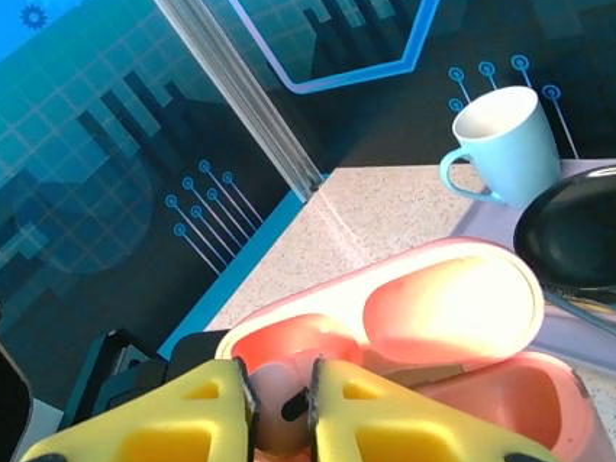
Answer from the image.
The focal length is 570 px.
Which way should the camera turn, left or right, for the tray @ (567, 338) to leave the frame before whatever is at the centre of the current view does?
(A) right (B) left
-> B
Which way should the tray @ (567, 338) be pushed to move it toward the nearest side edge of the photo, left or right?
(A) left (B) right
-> B
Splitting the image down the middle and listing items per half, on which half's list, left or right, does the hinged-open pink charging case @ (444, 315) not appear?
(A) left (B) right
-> A
